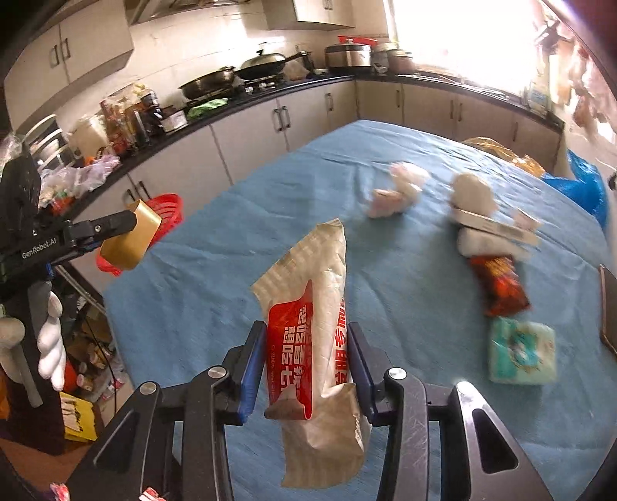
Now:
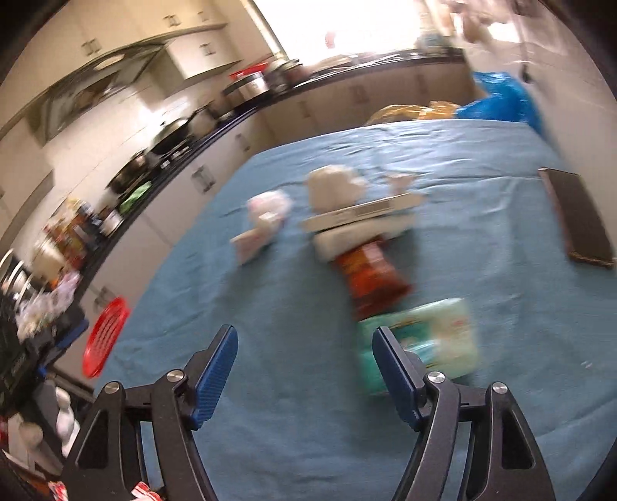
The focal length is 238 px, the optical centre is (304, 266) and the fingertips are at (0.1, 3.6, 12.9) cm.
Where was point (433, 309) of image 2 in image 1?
[540, 328]
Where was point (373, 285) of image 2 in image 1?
[513, 294]
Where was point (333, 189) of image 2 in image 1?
[480, 197]
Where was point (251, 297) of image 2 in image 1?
[380, 254]
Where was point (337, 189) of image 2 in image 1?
[482, 199]
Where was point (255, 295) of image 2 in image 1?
[385, 254]
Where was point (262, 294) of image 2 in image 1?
[392, 255]
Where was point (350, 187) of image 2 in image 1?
[491, 203]
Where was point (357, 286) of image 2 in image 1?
[498, 289]
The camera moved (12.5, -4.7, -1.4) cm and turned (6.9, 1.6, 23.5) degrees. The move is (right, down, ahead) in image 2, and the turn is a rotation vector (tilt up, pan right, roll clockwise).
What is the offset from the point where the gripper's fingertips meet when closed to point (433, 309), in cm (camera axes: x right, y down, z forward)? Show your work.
Match in image 1: (540, 328)
Lens distortion: too large to triangulate
Depth ≈ 14.6 cm
Right of the camera ≈ 9.0 cm
Down from the camera ≈ 3.0 cm
From the fingertips = (right, down, depth) − fingertips = (9.0, 3.0, 14.6) − (0.1, 3.6, 12.9) = (8.9, -0.6, 1.7) cm
Would the fingertips close on that exact spot? no
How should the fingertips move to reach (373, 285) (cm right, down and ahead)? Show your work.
Match in image 1: (513, 294)
Lens distortion: too large to triangulate
Depth ≈ 17.2 cm
Right of the camera ≈ 5.2 cm
Down from the camera ≈ 1.5 cm
From the fingertips = (right, down, depth) − fingertips = (5.2, 1.5, 17.2) − (0.1, 3.6, 12.9) = (5.1, -2.1, 4.3) cm
Would the fingertips close on that exact spot? no
